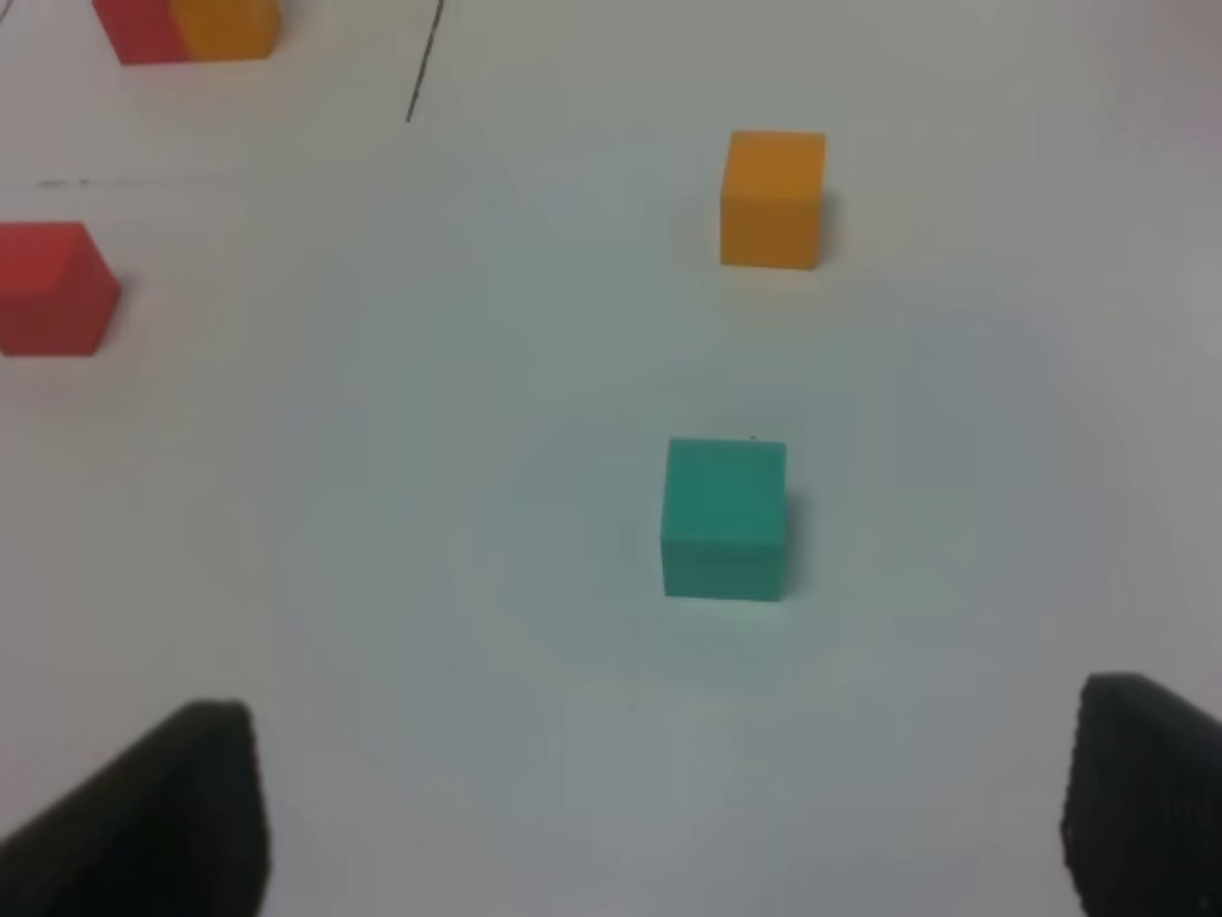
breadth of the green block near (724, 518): 42 mm
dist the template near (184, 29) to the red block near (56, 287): 200 mm
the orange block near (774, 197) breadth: 41 mm
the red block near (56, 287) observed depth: 480 mm
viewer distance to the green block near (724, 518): 387 mm
